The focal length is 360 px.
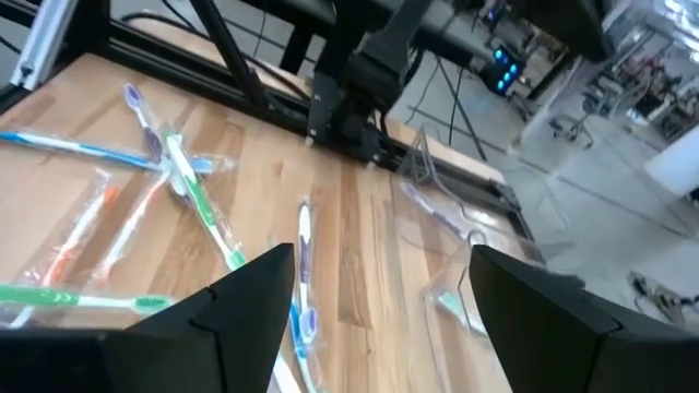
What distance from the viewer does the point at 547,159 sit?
3989 mm

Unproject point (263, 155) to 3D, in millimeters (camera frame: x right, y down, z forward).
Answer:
(-113, -58, 479)

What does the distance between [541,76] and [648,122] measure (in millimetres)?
1664

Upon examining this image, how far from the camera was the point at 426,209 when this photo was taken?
0.570 metres

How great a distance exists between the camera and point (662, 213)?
4.536 metres

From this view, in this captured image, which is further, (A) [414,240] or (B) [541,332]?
(A) [414,240]

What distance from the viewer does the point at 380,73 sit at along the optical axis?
18.56 inches

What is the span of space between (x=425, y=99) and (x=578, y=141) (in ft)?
9.180

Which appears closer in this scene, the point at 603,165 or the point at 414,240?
the point at 414,240

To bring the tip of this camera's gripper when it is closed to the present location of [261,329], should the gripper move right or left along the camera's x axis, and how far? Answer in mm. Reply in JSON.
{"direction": "left", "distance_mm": 30}

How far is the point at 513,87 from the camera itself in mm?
5139

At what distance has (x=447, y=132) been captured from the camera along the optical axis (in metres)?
3.240

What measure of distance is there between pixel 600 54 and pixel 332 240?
31.4cm

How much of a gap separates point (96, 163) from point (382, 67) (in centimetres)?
34.9

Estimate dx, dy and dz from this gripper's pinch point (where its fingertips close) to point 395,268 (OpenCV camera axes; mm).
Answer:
(51, 70, 344)

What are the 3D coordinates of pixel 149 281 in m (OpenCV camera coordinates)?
(-0.170, 0.070, 0.302)

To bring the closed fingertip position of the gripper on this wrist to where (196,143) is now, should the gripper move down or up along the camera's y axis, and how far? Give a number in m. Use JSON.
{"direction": "up", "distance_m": 0.086}

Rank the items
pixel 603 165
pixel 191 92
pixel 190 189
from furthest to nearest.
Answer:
pixel 603 165, pixel 191 92, pixel 190 189

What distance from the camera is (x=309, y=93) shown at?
2.114ft

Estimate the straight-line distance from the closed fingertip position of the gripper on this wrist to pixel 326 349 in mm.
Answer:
260

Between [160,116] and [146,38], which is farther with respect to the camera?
[146,38]

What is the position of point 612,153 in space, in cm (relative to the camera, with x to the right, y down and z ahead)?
(388.5, -66.7, 516.9)

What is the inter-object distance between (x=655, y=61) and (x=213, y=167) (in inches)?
238.17

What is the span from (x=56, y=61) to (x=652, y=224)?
539.4 cm

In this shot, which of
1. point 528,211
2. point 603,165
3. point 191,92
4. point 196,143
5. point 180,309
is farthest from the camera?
point 603,165

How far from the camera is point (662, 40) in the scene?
438.2 cm

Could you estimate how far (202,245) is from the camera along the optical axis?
34.8 cm
